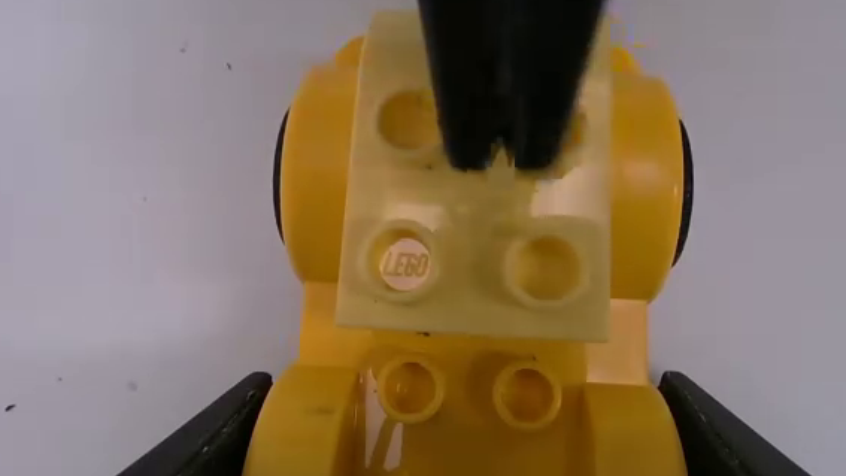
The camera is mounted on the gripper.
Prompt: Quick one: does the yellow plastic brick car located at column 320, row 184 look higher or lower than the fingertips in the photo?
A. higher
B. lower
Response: A

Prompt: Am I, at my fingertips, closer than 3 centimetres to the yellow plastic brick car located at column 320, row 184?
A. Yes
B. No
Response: B

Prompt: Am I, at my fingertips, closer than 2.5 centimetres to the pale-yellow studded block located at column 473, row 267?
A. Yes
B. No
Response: B

